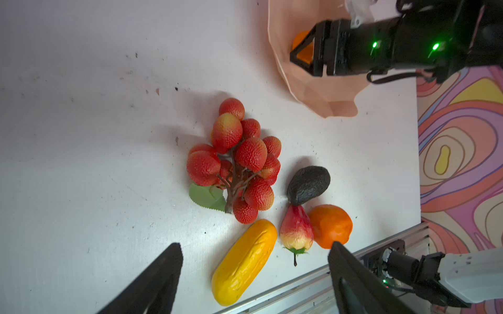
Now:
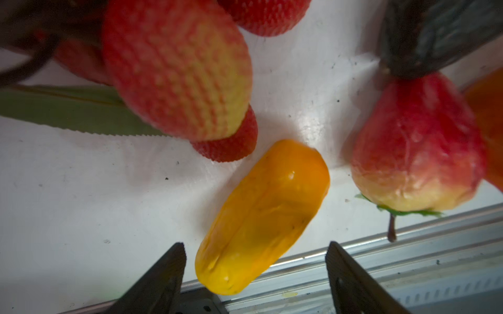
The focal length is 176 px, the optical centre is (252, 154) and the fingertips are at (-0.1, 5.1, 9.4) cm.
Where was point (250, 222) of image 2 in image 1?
[253, 249]
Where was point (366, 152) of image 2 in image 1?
[286, 227]
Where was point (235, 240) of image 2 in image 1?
[246, 259]
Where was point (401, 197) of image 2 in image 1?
[296, 241]
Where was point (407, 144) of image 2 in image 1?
[296, 224]
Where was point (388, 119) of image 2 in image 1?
[291, 216]
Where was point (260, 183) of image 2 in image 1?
[257, 233]
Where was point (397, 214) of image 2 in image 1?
[296, 253]
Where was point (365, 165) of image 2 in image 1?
[286, 231]
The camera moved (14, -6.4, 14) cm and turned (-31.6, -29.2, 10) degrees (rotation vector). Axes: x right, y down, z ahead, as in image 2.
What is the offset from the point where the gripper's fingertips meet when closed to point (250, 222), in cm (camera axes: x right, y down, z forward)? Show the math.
Same point in image 1: (253, 249)
Lens distortion: small
With the camera's turn undone = (253, 249) rotated by (31.6, 29.2, -10) degrees = (356, 138)
Disparity in x = 356 − 250 = 106 px
Pixels from centre = 356 − 252 = 104 px
Depth = (focal length × move right − pixels from centre × move ahead) / disparity = (176 × 14 − 104 × 14) / 106 = (2464 − 1456) / 106 = 1008 / 106 = 9.5 cm
Right of the camera ≈ -0.1 cm
Down from the camera ≈ 3.4 cm
From the fingertips = (right, down, depth) − fingertips = (-0.1, 3.4, 9.5) − (-0.1, 5.1, 9.4) = (0.0, -1.7, 0.1) cm
Is that point where the fingertips would close? maybe
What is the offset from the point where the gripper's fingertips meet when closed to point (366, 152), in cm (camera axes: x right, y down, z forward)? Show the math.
Same point in image 1: (286, 227)
Lens distortion: small, but non-square pixels can throw off triangulation
Depth ≈ 9.9 cm
Right of the camera = (x − centre x) × depth / focal length = (366 − 252) × 9.9 / 176 = 6.4 cm
Down from the camera = (y − centre y) × depth / focal length = (152 − 154) × 9.9 / 176 = -0.1 cm
From the fingertips = (right, down, depth) − fingertips = (6.4, -0.1, 9.9) − (-0.1, 5.1, 9.4) = (6.5, -5.2, 0.5) cm
Is that point where the fingertips would close? no
